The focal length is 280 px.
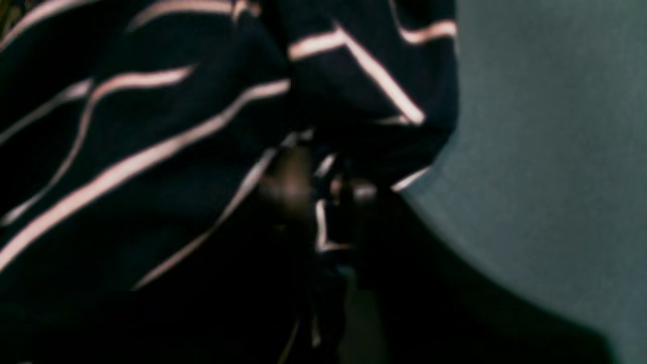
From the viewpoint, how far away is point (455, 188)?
87 mm

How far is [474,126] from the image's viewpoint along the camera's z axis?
8.7 centimetres

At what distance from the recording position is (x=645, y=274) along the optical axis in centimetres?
6.7

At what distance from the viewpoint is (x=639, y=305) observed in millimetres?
66
